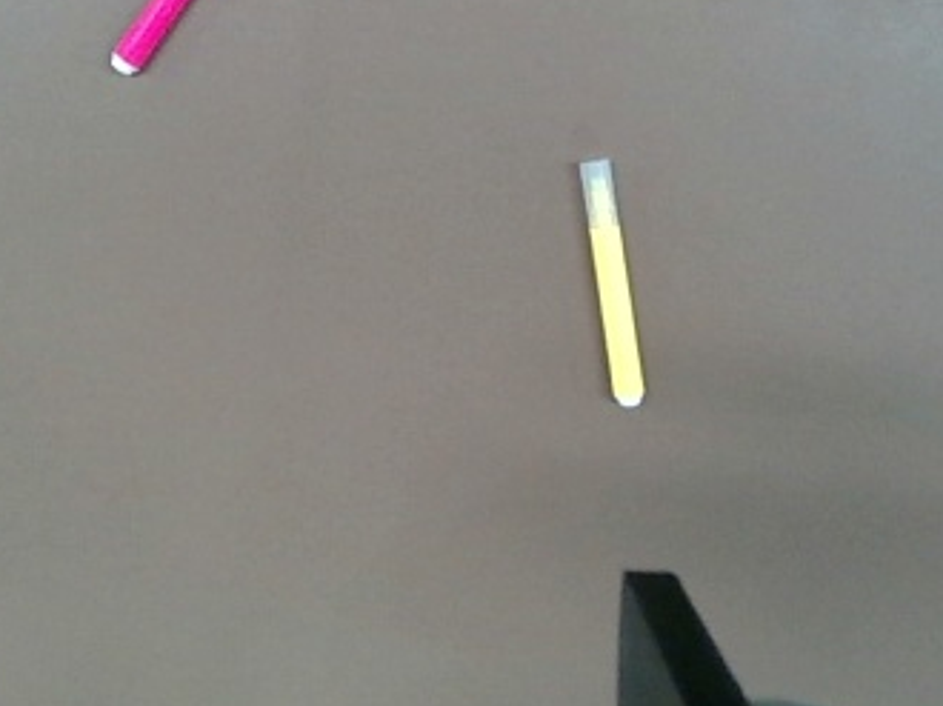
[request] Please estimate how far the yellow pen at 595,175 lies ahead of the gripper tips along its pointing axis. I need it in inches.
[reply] 16.3 inches
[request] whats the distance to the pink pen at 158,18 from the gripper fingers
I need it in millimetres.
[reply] 438 millimetres
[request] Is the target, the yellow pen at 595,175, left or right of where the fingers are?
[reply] right
